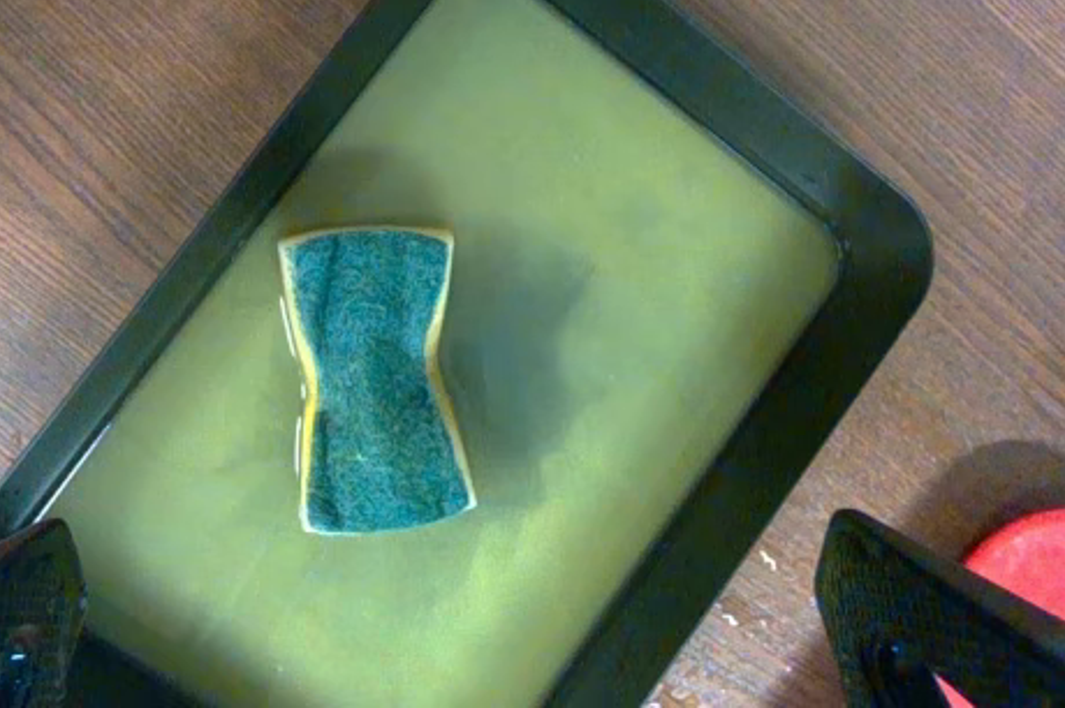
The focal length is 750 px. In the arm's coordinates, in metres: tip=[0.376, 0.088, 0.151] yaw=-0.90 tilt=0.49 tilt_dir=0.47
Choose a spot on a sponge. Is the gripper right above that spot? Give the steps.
Sponge: at (385, 468)
Where the gripper would land: (405, 417)
Offset right in the image ≈ -0.006 m
Offset up in the image ≈ -0.014 m
Image right, in the arm's axes = (cos(yaw), sin(yaw)) = (cos(-0.90), sin(-0.90)) = (0.622, -0.783)
Image up, in the arm's axes = (-sin(yaw), cos(yaw)) = (0.783, 0.622)
Move = offset right × image right + offset up × image up = -0.006 × (0.622, -0.783) + (-0.014) × (0.783, 0.622) = (-0.015, -0.004) m
Goal = tip + move = (0.376, 0.088) + (-0.015, -0.004) = (0.361, 0.084) m
Length of the move = √((-0.015)² + (-0.004)²) = 0.016 m
Lined up (within 0.02 m)? 0.016 < 0.02, so yes
